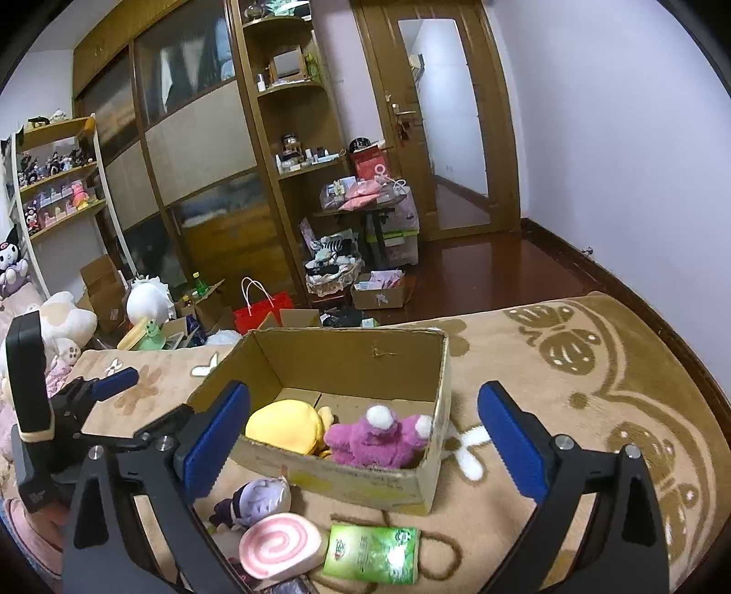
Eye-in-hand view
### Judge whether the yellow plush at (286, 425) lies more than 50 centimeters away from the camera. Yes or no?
No.

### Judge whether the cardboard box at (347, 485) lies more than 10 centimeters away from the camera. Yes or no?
Yes.

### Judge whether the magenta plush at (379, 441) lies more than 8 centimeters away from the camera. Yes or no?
Yes.

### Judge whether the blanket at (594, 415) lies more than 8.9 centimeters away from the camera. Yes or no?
Yes.

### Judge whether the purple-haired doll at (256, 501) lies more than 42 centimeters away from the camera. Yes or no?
No.

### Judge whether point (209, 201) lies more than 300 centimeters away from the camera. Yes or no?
No.

